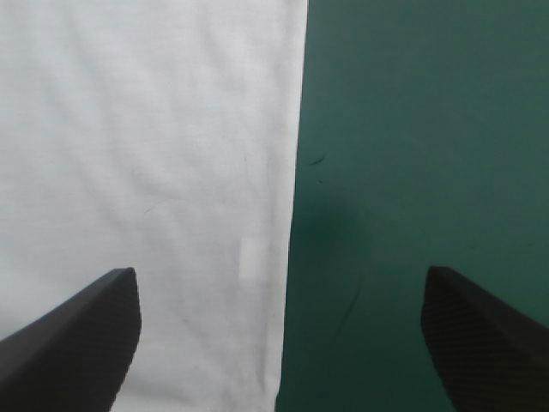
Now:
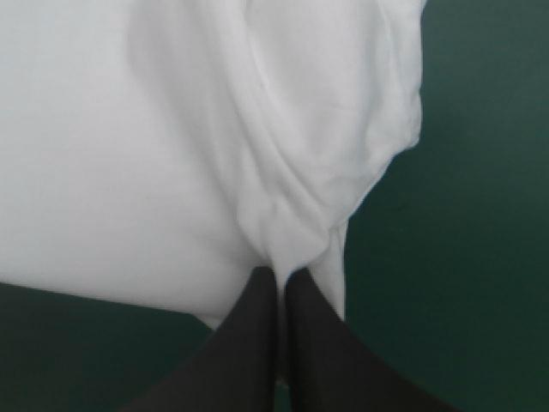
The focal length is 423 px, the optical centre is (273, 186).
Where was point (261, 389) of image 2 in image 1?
on the gripper
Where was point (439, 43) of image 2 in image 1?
[345, 20]
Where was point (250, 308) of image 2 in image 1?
on the gripper
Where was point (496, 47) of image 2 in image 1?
[386, 25]
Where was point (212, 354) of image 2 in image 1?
on the gripper
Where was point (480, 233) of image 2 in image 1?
[388, 179]
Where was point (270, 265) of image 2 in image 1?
moved
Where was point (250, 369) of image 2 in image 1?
on the gripper
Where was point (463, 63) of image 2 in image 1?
[364, 36]
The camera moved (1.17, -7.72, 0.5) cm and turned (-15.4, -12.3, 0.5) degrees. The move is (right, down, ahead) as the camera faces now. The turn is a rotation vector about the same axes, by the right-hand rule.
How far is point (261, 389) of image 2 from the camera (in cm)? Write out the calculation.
Same point in image 1: it moves with the camera, so can't triangulate
Depth by eye ≈ 6.7 cm
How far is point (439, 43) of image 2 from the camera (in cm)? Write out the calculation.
Same point in image 1: (345, 20)
Lens distortion: small
Corrected for the turn = (345, 20) rotated by (15.4, 12.3, -0.5) degrees = (463, -151)
Disparity in y = -151 - 43 = -194 px
Pixels from centre = -151 - 186 = -337 px
Depth = (focal length · move down - pixels from centre · move ahead) / disparity = (423 · (-7.72) - (-337) · 0.5) / (-194) = (-3265.56 - (-168.5)) / (-194) = -3097.06 / (-194) = 16.0 cm
